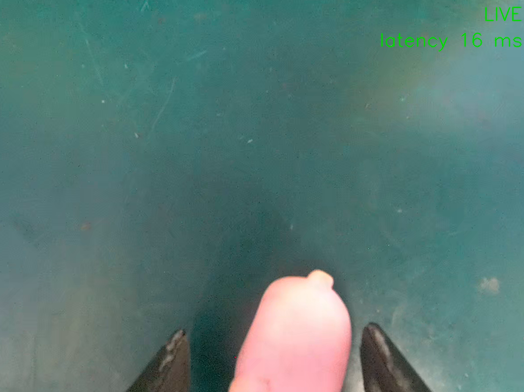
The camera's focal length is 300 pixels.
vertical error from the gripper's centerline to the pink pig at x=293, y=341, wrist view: 9 millimeters up
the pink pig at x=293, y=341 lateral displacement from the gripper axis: 7 millimeters to the right
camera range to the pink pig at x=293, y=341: 85 millimeters
